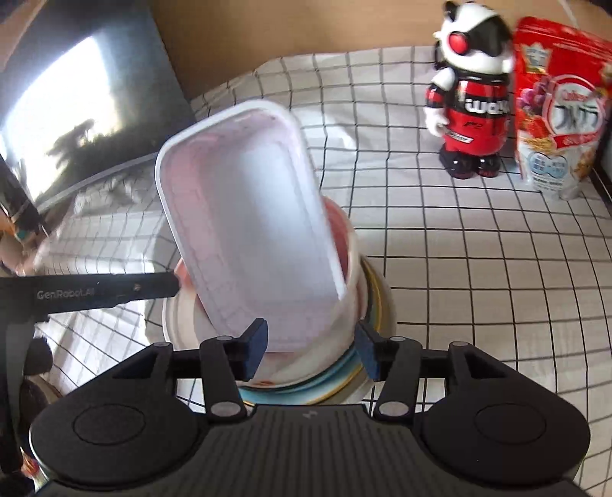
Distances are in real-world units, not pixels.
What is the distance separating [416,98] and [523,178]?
0.203 metres

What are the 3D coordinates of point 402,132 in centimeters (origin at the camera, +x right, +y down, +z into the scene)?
(13.8, -19.0, 38.1)

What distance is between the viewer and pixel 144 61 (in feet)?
0.896

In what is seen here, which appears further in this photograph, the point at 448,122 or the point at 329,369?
the point at 448,122

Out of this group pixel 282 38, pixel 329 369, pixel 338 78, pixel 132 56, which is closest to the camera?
pixel 329 369

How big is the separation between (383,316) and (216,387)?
158 millimetres

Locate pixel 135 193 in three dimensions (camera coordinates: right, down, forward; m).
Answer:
(-0.376, -0.142, 0.518)

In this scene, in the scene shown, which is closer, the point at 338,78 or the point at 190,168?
the point at 190,168

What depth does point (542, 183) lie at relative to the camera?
279 millimetres

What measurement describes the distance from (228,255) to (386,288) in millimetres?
129

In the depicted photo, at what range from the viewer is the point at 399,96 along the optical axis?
0.375 metres

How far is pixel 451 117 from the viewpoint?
0.288 metres

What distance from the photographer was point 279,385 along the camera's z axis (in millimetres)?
162

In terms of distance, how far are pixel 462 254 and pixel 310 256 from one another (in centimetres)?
19.0

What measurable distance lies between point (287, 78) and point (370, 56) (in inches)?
5.31

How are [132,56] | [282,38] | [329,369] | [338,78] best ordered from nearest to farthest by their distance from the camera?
1. [329,369]
2. [132,56]
3. [282,38]
4. [338,78]

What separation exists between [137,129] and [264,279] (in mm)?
368

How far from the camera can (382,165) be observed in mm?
402

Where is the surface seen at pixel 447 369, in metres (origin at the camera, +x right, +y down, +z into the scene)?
(0.043, 0.034, 0.077)

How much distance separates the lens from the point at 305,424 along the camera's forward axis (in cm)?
5.2

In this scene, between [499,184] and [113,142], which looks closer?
[499,184]

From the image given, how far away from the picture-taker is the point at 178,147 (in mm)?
169

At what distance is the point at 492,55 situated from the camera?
0.194 m
